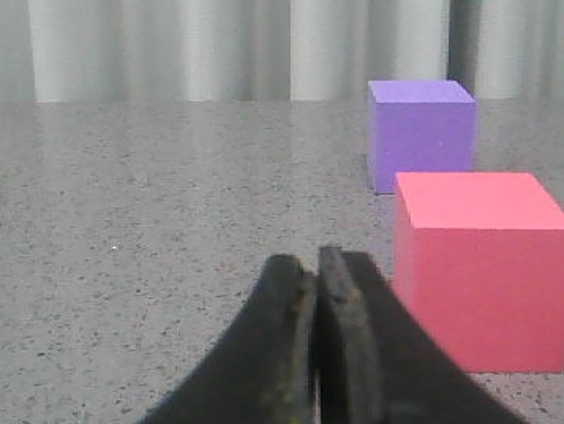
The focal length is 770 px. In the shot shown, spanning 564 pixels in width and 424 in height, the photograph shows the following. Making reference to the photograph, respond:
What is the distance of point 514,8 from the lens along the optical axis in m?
0.69

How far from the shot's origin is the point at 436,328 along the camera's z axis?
0.30 meters

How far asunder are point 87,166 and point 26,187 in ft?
0.17

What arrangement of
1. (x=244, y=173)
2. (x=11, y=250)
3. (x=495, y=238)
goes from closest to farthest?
1. (x=495, y=238)
2. (x=11, y=250)
3. (x=244, y=173)

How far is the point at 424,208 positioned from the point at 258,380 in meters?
0.23

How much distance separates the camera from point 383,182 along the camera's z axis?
486mm

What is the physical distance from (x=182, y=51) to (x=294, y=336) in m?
0.64

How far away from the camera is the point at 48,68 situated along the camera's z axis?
0.70 meters

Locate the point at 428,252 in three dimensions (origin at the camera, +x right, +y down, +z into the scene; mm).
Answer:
(55, 15, 289)

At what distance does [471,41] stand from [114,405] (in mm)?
538

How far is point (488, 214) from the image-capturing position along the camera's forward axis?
29.5cm

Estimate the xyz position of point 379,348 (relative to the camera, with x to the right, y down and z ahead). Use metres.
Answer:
(0.011, 0.015, 0.089)

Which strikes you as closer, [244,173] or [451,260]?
[451,260]

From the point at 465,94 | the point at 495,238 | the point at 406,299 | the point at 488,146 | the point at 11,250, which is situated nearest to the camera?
the point at 495,238

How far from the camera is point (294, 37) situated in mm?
699

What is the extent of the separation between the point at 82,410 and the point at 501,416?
239 millimetres

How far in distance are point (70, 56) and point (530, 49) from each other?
0.43 metres

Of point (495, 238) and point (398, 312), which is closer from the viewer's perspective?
point (398, 312)

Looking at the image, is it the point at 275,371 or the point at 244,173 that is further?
the point at 244,173

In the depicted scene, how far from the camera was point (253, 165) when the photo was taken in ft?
1.79

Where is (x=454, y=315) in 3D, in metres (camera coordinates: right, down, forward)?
(0.066, 0.039, 0.299)

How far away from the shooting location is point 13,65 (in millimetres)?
723

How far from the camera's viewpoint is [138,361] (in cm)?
31.8
